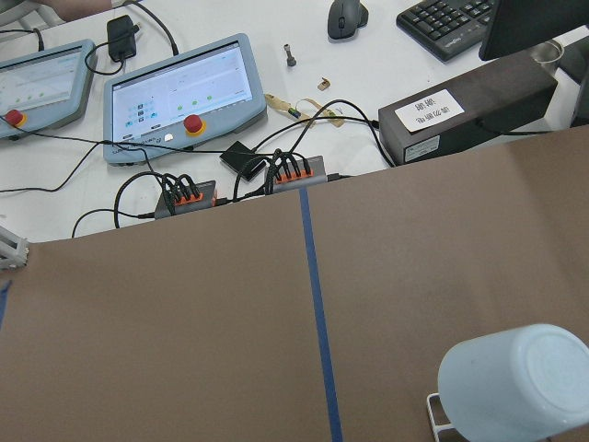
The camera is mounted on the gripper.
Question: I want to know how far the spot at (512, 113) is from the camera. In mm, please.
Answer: It's roughly 583 millimeters from the lens.

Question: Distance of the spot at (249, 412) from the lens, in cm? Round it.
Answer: Its depth is about 42 centimeters.

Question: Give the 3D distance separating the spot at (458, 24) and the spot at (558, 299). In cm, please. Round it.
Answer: Around 52 centimeters.

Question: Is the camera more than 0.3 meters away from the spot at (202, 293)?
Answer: yes

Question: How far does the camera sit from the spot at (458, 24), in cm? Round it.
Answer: I'd estimate 72 centimeters.

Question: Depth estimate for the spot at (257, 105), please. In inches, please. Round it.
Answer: Roughly 28 inches from the viewpoint.

